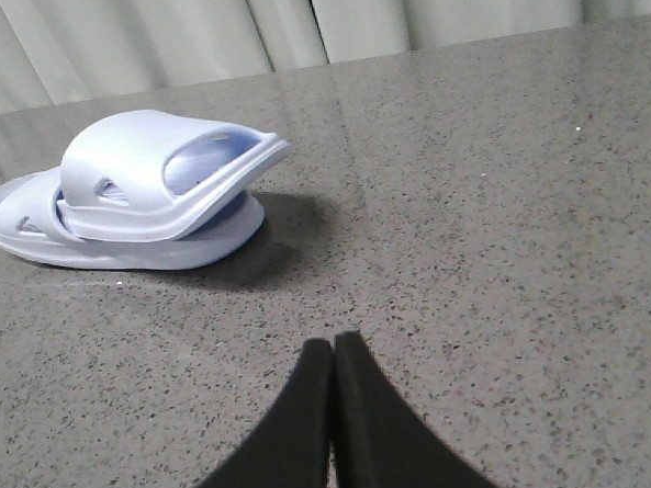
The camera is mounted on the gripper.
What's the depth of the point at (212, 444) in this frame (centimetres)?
24.1 centimetres
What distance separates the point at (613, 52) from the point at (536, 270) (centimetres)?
27.4 centimetres
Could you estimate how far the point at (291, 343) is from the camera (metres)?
0.275 metres
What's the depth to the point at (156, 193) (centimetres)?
28.0 centimetres
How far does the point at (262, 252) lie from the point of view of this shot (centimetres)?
34.7 centimetres
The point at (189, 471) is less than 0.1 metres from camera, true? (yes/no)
no
